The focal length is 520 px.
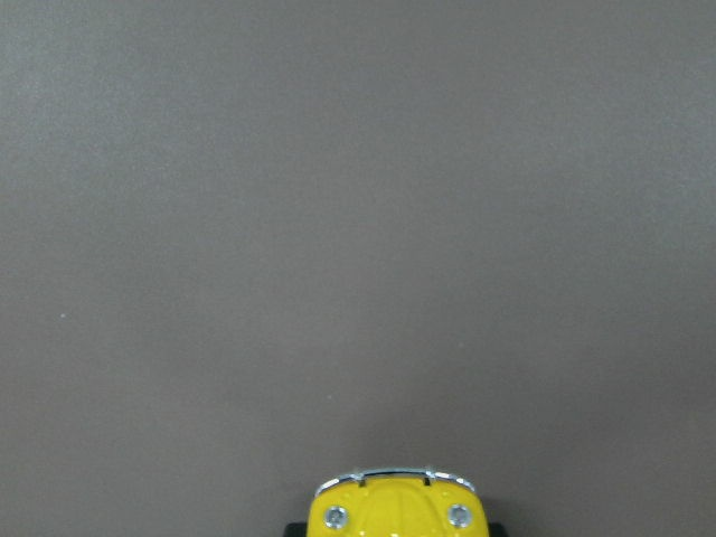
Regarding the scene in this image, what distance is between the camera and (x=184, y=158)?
0.611 ft

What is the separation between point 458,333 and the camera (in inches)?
6.95

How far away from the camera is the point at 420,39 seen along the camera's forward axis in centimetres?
18.7

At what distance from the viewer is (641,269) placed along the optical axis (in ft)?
0.58

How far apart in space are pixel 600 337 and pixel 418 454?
7.3 centimetres

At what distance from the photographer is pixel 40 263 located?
0.605 ft

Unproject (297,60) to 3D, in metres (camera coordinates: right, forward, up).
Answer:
(-0.022, 0.188, 0.076)

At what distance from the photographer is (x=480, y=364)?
175 millimetres

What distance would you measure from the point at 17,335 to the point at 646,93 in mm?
237

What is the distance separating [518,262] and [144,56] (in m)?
0.15

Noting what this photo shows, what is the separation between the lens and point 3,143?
189mm

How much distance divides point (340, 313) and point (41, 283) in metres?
0.11

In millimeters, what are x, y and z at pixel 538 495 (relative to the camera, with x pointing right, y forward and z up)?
(59, 170, -74)

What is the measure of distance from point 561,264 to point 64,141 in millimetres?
182

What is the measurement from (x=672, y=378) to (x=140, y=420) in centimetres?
18.0

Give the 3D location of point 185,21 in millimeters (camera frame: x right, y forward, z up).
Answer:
(-64, 191, 92)

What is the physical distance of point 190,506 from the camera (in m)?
0.17

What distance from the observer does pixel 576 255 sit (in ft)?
0.58
